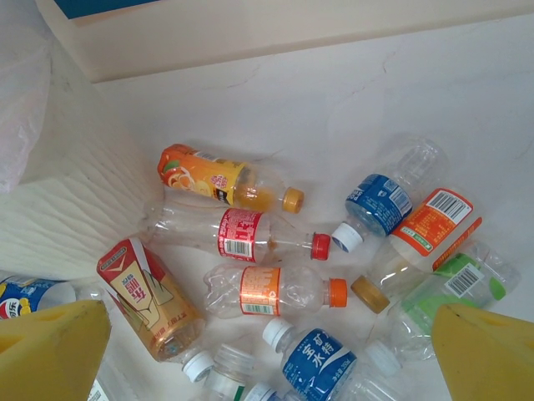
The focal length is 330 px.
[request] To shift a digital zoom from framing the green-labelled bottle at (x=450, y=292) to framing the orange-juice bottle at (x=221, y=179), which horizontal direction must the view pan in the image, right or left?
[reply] Left.
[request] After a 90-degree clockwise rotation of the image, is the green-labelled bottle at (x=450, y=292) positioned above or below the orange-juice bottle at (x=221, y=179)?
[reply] Below.
